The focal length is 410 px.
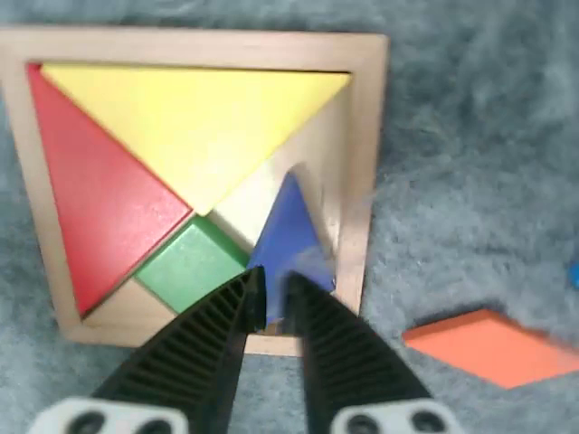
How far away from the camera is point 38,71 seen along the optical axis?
130mm

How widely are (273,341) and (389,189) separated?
0.254ft

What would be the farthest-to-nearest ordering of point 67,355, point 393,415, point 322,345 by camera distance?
1. point 67,355
2. point 322,345
3. point 393,415

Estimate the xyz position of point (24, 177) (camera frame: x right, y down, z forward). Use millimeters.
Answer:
(-97, -14, 145)

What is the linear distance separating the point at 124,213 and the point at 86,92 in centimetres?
4.2

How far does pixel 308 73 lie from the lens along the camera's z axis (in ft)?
0.411

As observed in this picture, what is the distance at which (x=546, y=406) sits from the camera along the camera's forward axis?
182 millimetres

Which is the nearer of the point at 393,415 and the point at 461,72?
the point at 393,415

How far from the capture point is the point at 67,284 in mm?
161

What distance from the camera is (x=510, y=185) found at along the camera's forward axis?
144 mm

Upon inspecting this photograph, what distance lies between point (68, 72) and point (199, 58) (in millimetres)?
43

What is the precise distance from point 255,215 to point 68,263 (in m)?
0.074

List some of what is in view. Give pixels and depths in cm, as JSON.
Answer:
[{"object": "blue wooden triangle", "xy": [289, 226], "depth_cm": 14.4}, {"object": "square wooden tray", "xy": [364, 135], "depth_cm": 13.2}]

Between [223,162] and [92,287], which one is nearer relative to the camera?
[223,162]

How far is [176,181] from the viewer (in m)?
0.140

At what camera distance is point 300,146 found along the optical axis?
14.2cm

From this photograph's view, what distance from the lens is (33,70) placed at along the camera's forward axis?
130 millimetres

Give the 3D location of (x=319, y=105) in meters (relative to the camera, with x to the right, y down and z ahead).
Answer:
(0.007, -0.035, 0.129)
